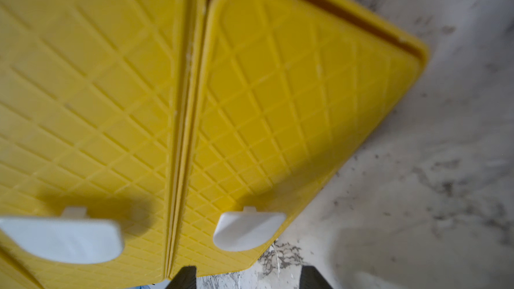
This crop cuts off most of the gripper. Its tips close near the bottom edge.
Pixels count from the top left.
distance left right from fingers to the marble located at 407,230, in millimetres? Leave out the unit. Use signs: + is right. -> +59
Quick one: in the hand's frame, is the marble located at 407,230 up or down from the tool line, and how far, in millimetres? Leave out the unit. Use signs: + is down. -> -38
